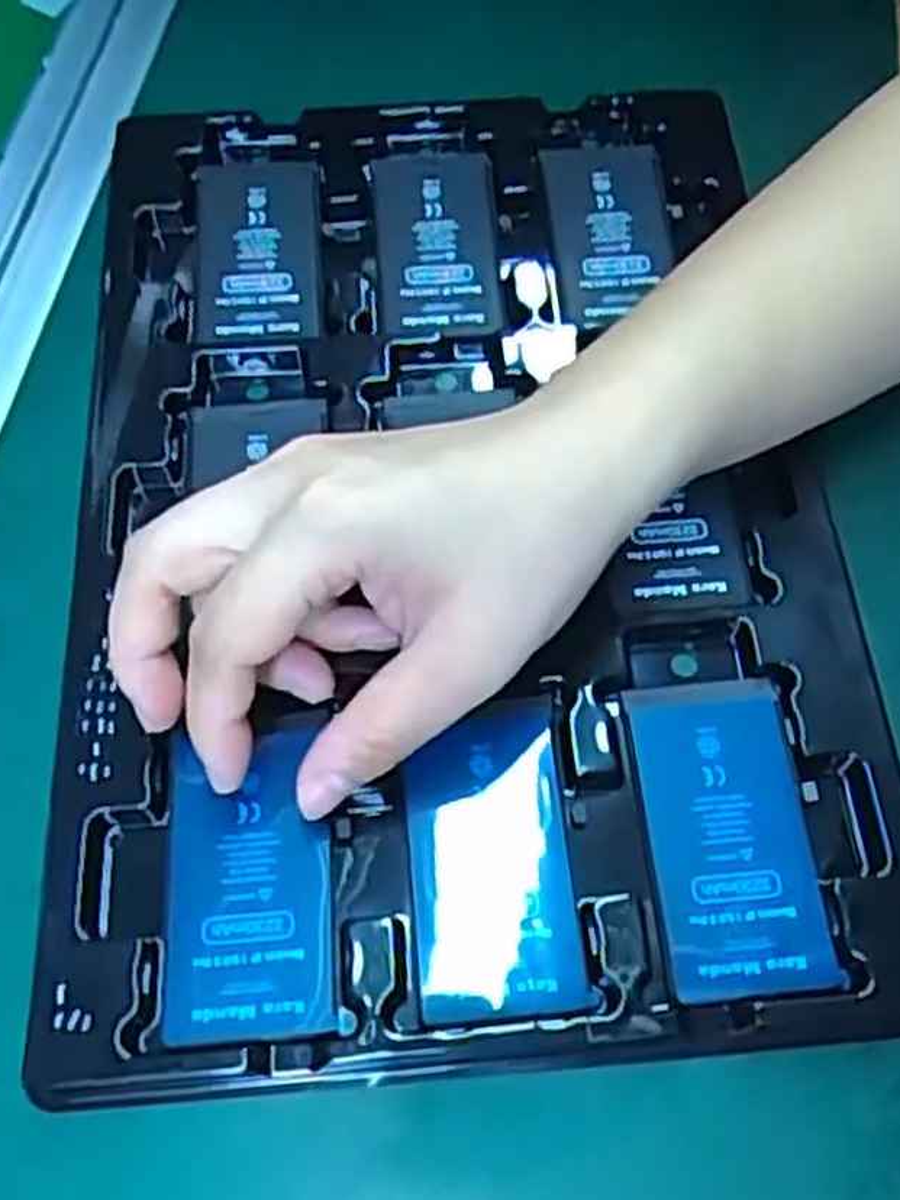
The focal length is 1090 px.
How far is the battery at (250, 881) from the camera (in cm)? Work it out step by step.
Edge pixels: (262, 736), (278, 1042)
Actual span ~ 8.0 cm
Span in the image = sqrt((278 - 262)**2 + (1042 - 736)**2) = 306 px
Depth = focal length * actual span / span in the image = 1090 * 8.0 / 306 = 28.5 cm
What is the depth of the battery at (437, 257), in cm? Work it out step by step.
Edge pixels: (430, 153), (440, 335)
Actual span ~ 6.5 cm
Span in the image = sqrt((440 - 430)**2 + (335 - 153)**2) = 182 px
Depth = focal length * actual span / span in the image = 1090 * 6.5 / 182 = 38.9 cm
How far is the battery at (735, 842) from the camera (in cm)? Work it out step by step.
Edge pixels: (708, 684), (762, 998)
Actual span ~ 8.6 cm
Span in the image = sqrt((762 - 708)**2 + (998 - 684)**2) = 319 px
Depth = focal length * actual span / span in the image = 1090 * 8.6 / 319 = 29.4 cm
